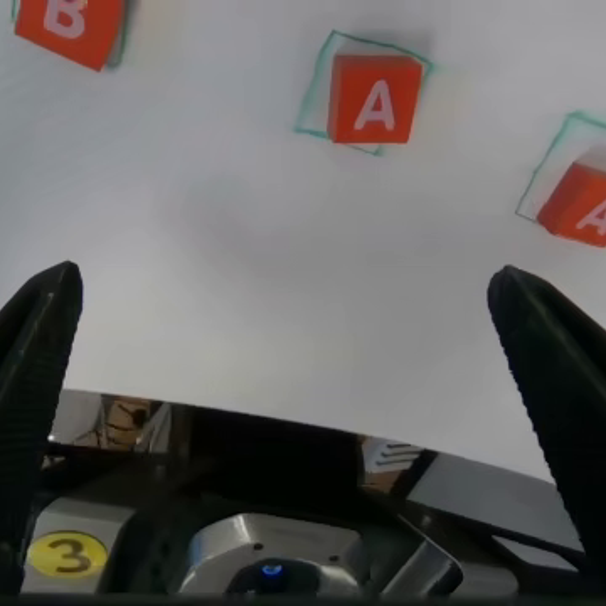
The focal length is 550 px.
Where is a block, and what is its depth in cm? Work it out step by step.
Location: (374, 78)
Opposite edges: (330, 98), (416, 100)
Size in pixels = √((416 − 330)² + (100 − 98)²) = 86 px
True size ≈ 3.1 cm
Distance from the camera = focal length × true size / size in pixels = 550 × 3.1 / 86 = 19.8 cm
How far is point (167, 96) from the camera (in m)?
0.209
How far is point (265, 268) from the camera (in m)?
0.258
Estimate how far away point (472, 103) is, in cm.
21.7
